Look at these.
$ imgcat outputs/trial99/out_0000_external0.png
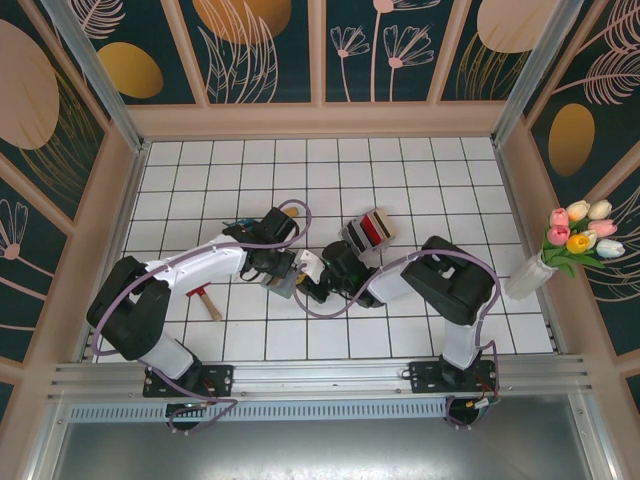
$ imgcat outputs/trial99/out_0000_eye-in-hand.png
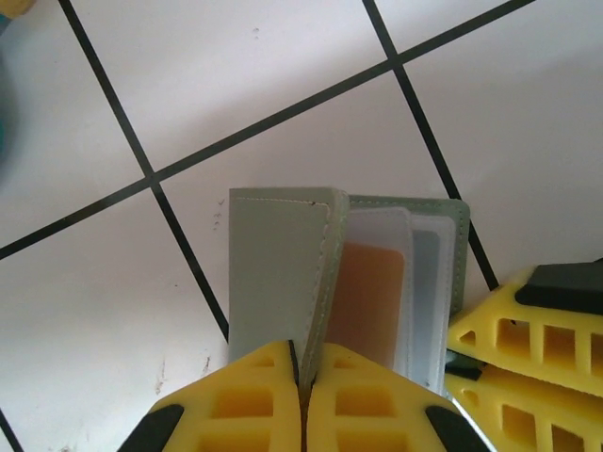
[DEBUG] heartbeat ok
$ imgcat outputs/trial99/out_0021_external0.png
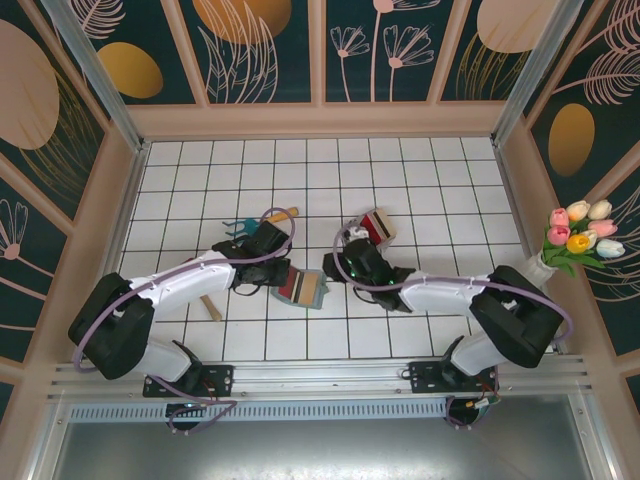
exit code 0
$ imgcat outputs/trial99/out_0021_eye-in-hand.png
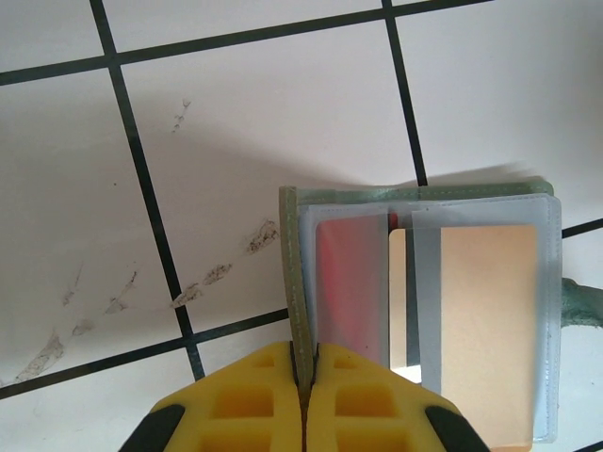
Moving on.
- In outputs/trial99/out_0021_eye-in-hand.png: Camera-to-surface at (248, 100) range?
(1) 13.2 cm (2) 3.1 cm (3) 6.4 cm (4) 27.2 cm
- 1
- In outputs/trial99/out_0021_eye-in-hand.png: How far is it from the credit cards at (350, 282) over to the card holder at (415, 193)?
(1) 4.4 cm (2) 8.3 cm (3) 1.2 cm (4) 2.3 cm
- 1
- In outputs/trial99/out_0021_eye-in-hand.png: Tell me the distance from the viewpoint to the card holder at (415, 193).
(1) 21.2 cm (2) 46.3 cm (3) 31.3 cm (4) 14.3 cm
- 4
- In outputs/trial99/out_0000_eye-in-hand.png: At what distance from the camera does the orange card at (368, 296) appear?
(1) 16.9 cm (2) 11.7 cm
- 2
